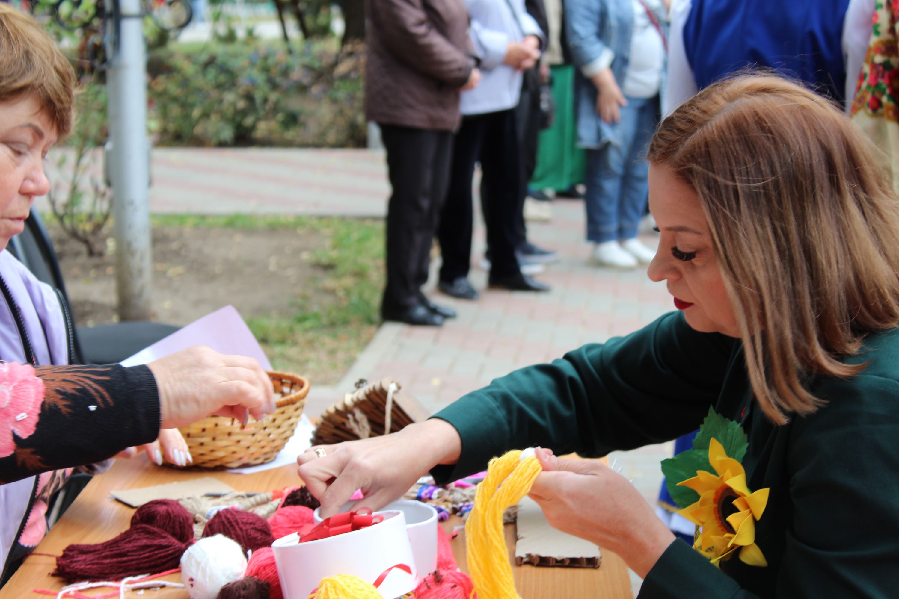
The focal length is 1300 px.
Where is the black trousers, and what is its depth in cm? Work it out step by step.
Pixel: (412, 208)
Opposite edges: (401, 310), (421, 130)
Size in pixels = sqrt((421 - 401)^2 + (310 - 130)^2) = 181 px
Real size ≈ 66.4 cm
Depth = focal length * real size / size in pixels = 1300 * 66.4 / 181 = 476.9 cm
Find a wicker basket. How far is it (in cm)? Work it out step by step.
Pixel: (256, 434)
Opposite edges: (168, 464), (308, 390)
Size in pixels = sqrt((308 - 168)^2 + (464 - 390)^2) = 158 px
Real size ≈ 26.5 cm
Depth = focal length * real size / size in pixels = 1300 * 26.5 / 158 = 218.0 cm
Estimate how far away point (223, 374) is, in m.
1.807
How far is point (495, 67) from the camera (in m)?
5.103
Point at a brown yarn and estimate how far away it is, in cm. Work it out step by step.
Pixel: (121, 556)
Opposite edges: (53, 572), (190, 543)
Size in pixels = sqrt((190 - 53)^2 + (572 - 543)^2) = 140 px
Real size ≈ 20.2 cm
Depth = focal length * real size / size in pixels = 1300 * 20.2 / 140 = 187.6 cm
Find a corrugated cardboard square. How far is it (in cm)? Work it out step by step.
Pixel: (171, 491)
Opposite edges: (110, 494), (233, 488)
Size in pixels = sqrt((233 - 110)^2 + (494 - 488)^2) = 123 px
Real size ≈ 20.0 cm
Depth = focal length * real size / size in pixels = 1300 * 20.0 / 123 = 211.4 cm
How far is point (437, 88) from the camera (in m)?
4.614
